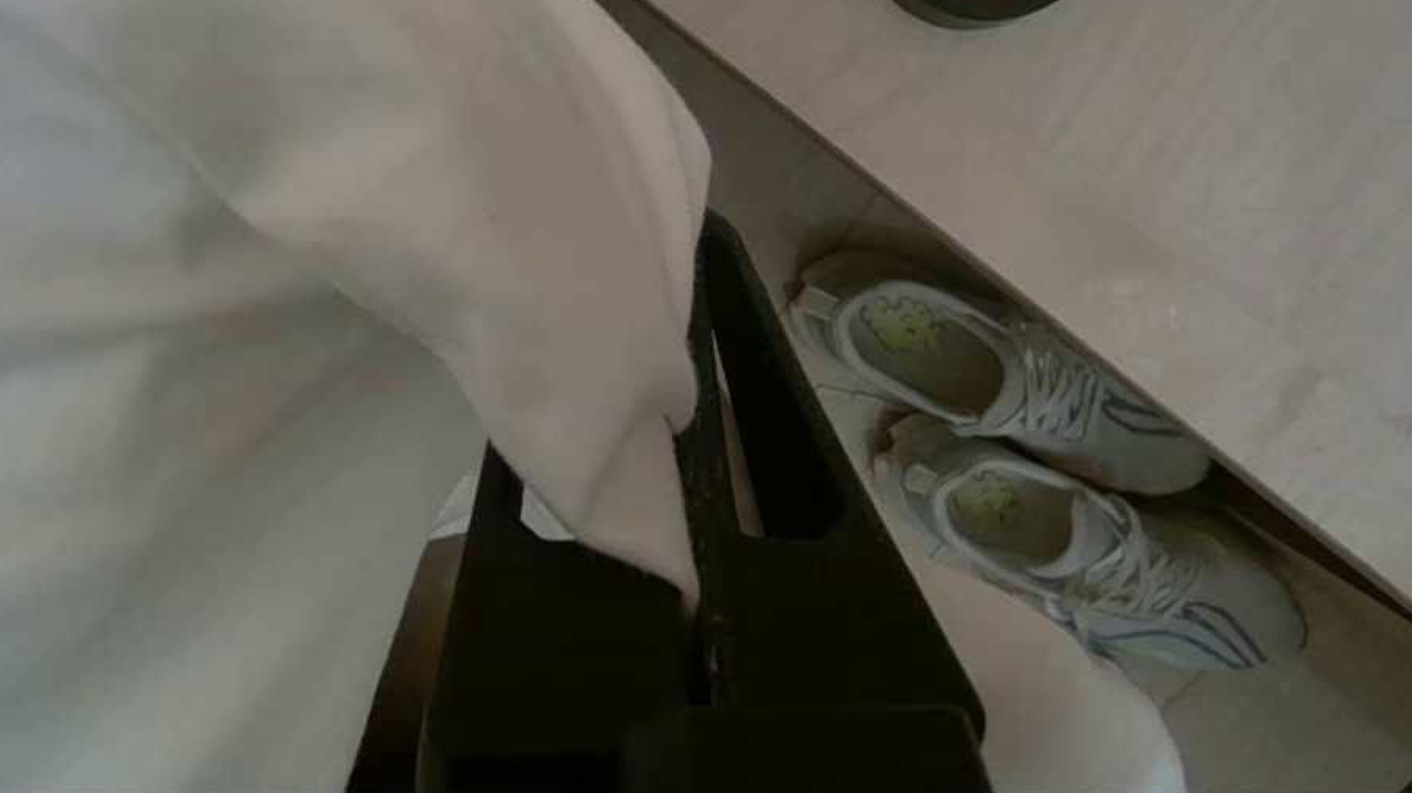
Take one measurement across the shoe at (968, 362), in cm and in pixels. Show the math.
Actual size ~ 35.5 cm
Opposite edges: (802, 279), (1200, 478)
Size in the image = sqrt((1200 - 802)**2 + (478 - 279)**2) = 445 px
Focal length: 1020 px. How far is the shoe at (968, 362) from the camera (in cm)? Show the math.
Distance = focal length * actual size / size in the image = 1020 * 35.5 / 445 = 81.4 cm
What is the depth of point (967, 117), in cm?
28.3
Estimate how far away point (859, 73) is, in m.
0.282
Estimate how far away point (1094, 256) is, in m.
0.285
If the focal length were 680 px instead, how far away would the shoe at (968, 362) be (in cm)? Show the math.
Distance = focal length * actual size / size in the image = 680 * 35.5 / 445 = 54.2 cm
